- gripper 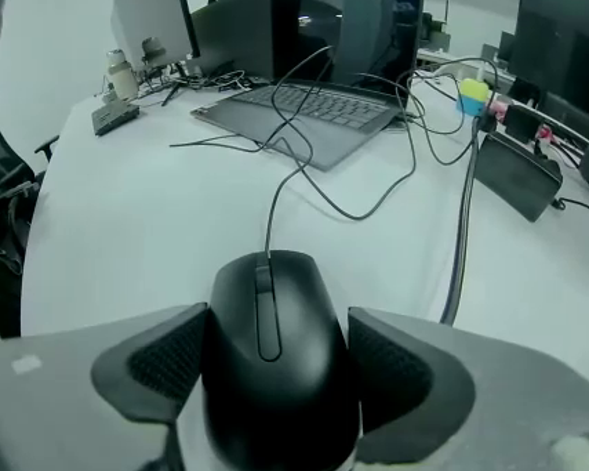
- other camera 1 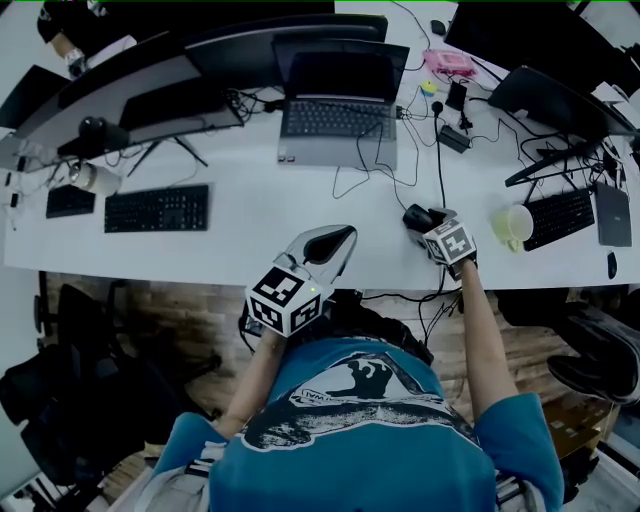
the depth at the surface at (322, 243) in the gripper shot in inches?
approximately 5.2 inches

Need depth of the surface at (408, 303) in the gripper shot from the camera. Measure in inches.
approximately 4.1 inches

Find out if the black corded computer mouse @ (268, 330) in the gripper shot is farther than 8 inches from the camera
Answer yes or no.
no

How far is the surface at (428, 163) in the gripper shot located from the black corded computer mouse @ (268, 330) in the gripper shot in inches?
approximately 7.9 inches

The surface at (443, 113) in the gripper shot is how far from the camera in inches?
approximately 10.0 inches

